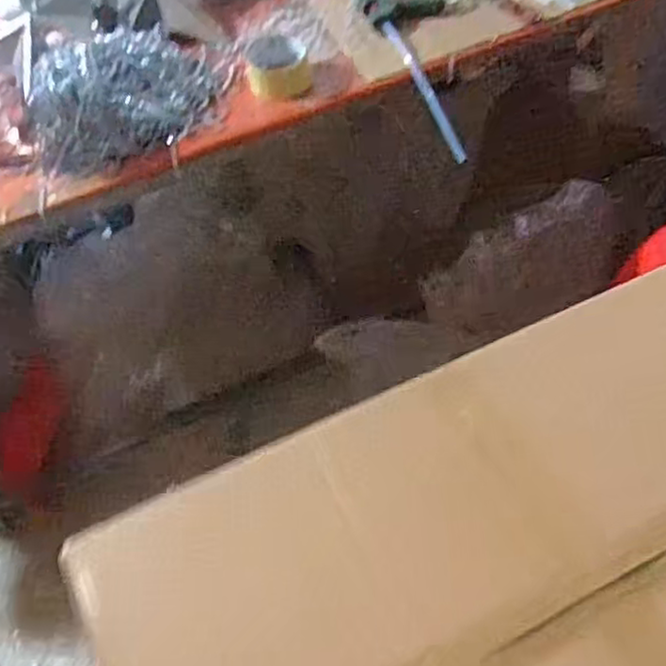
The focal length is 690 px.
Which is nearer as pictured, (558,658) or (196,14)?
(558,658)

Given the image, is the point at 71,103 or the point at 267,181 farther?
the point at 267,181

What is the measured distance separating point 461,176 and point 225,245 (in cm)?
55.1

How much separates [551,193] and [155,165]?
36.45 inches

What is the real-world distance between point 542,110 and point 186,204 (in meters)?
0.811

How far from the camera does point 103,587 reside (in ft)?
2.112

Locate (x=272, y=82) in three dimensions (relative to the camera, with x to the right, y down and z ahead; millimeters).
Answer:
(-82, -339, 927)

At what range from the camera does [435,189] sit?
1.461 m

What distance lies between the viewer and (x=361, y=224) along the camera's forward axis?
5.014 feet

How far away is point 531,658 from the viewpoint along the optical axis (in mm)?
593

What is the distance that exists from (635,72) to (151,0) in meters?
0.951

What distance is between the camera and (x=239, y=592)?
24.74 inches

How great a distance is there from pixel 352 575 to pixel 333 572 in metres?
0.018

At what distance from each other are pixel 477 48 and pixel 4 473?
4.027ft

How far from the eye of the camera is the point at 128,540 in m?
0.648

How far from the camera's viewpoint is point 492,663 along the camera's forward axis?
59.3 cm

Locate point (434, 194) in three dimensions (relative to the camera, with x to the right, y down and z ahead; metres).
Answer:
(0.216, -0.297, 1.467)

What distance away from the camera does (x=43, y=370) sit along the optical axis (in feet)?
4.848

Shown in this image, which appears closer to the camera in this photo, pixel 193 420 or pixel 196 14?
pixel 196 14

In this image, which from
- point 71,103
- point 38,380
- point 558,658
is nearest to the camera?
point 558,658

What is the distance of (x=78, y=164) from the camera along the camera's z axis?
903 mm

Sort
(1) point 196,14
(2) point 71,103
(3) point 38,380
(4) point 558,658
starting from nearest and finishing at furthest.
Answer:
1. (4) point 558,658
2. (2) point 71,103
3. (1) point 196,14
4. (3) point 38,380

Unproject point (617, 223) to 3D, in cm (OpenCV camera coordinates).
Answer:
(62.6, -24.1, 150.7)
